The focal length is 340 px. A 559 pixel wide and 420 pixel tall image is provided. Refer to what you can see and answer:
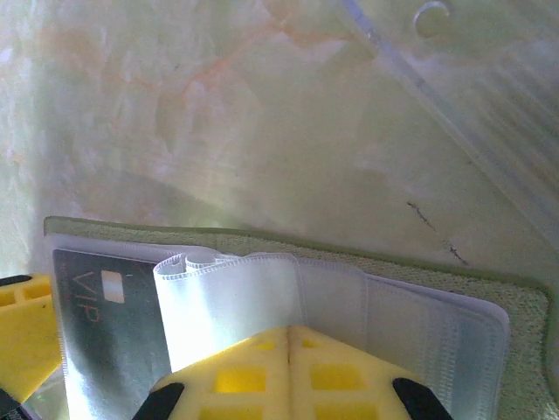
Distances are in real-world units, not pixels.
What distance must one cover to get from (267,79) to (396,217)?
2.02 inches

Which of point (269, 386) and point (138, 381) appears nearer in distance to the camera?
point (269, 386)

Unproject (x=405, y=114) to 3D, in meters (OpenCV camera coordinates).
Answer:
(0.027, -0.021, 0.075)

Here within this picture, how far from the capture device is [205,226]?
0.12 m

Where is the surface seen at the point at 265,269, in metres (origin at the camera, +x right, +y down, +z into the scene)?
(-0.004, 0.015, 0.090)

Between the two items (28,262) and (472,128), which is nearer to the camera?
(472,128)

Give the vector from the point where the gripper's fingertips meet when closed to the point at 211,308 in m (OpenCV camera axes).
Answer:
(-0.021, -0.010, 0.000)

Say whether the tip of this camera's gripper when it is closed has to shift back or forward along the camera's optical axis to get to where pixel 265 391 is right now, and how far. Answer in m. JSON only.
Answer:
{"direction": "back", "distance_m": 0.032}

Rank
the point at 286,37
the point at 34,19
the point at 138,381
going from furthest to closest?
1. the point at 34,19
2. the point at 138,381
3. the point at 286,37

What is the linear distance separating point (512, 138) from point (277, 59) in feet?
0.20

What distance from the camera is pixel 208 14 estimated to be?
0.338 ft

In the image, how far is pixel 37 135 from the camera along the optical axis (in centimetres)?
18.9

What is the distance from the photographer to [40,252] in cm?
21.5

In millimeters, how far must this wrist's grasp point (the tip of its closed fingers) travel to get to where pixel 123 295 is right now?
59

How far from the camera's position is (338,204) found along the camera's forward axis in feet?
0.29

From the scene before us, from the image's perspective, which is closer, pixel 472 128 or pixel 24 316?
pixel 472 128

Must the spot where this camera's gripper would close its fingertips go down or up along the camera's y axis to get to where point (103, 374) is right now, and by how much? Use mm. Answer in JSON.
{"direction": "down", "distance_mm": 24}

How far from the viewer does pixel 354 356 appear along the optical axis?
2.86 inches

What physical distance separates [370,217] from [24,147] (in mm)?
218

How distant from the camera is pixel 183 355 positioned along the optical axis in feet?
0.32

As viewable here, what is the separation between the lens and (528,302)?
0.07 metres

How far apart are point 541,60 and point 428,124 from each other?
0.069 feet

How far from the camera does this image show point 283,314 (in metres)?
0.09

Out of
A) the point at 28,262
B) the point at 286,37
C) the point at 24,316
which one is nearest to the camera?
the point at 286,37

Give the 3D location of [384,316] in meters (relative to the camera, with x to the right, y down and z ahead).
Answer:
(0.024, 0.025, 0.081)

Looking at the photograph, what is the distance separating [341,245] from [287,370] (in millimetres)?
35

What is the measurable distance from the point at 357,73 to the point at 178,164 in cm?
7.1
